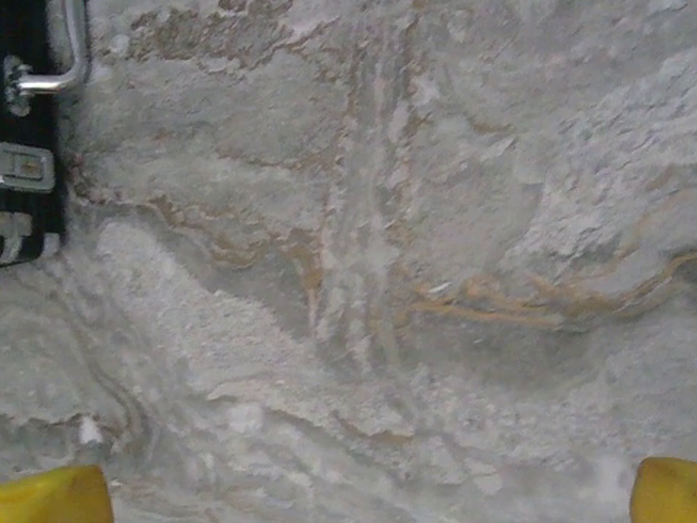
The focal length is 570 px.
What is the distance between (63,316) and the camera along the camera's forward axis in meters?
0.369

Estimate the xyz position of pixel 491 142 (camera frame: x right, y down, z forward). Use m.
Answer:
(0.055, -0.046, 0.217)

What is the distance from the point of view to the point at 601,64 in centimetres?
19.5

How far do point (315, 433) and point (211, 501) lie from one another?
0.082m

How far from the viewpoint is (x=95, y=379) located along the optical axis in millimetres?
352

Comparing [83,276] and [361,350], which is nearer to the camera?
[361,350]

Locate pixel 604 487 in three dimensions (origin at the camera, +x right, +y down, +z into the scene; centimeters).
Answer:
(9.0, 8.0, 19.5)

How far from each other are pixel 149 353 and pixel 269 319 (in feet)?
0.302

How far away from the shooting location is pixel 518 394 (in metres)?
0.211

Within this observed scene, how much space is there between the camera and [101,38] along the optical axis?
0.345 m

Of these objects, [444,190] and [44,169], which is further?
[44,169]

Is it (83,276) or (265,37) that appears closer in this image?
(265,37)

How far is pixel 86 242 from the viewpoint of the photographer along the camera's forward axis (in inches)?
13.96

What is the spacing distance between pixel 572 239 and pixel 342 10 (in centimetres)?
14.2

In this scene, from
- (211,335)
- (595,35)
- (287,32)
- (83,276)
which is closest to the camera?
(595,35)

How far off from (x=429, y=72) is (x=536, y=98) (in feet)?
0.150

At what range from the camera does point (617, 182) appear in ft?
0.631

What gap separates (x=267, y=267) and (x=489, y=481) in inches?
5.47

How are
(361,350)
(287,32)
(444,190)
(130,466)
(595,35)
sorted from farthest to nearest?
(130,466), (287,32), (361,350), (444,190), (595,35)

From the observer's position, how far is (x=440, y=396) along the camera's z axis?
22.8 centimetres

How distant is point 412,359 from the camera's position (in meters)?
0.235

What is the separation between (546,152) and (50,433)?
1.169 feet

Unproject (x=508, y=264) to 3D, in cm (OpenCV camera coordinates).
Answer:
(6.1, 0.1, 21.3)
